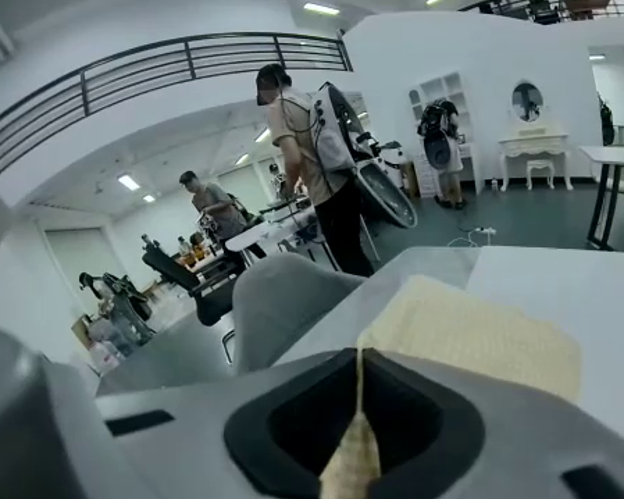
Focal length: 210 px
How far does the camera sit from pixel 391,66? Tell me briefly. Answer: Pixel 391,66 is at a depth of 9.3 ft.
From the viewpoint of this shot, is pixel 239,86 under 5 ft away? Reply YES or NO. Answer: NO.
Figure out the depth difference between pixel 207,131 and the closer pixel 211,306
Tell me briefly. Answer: In this image, pixel 207,131 is behind pixel 211,306 by roughly 6.6 ft.
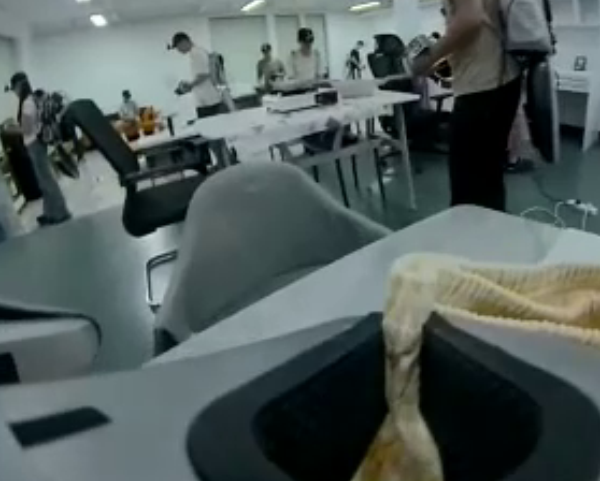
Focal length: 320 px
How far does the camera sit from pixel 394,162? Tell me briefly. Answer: Pixel 394,162 is at a depth of 9.2 ft.
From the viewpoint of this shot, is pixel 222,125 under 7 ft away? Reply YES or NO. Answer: YES.
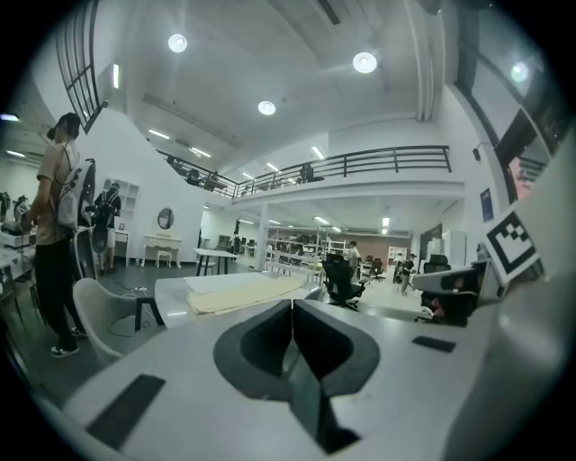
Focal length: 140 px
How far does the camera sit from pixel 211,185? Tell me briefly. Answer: Pixel 211,185 is at a depth of 18.1 ft.
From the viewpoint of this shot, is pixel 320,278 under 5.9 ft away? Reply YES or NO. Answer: NO.
